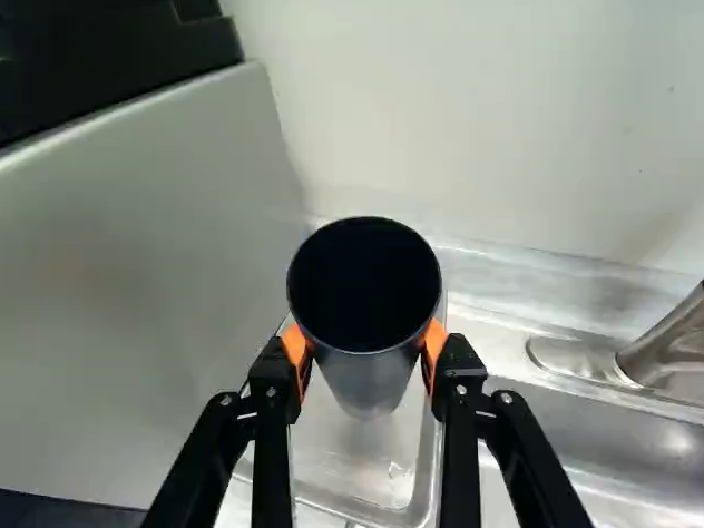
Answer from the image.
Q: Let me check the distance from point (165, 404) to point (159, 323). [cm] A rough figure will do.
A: Close to 8 cm.
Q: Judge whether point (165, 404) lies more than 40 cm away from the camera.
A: nope
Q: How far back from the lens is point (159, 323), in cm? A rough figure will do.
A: 21 cm.
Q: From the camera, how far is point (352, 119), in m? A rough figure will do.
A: Roughly 0.35 m from the viewpoint.
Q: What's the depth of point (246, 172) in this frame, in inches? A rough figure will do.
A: Looks like 11 in.
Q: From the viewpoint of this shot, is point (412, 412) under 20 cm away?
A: nope
